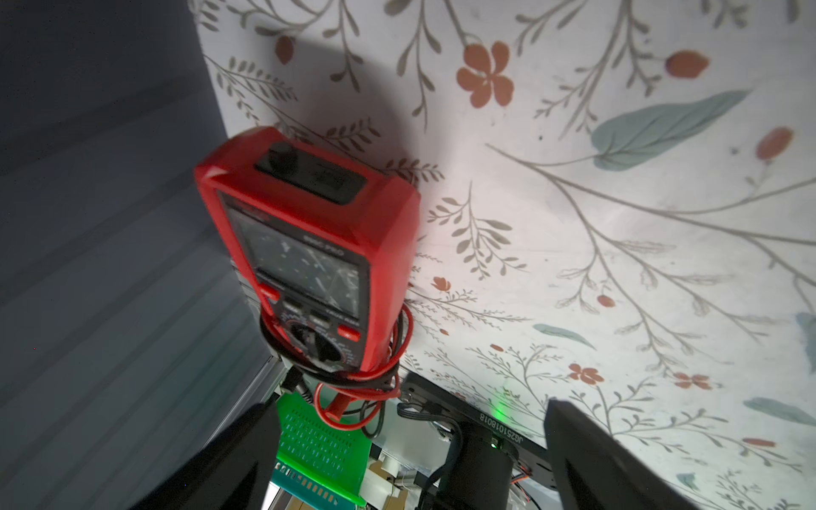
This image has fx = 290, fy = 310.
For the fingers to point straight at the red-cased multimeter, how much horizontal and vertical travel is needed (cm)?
left 3.0, up 5.5
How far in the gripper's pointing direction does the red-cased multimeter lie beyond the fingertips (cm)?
2.5
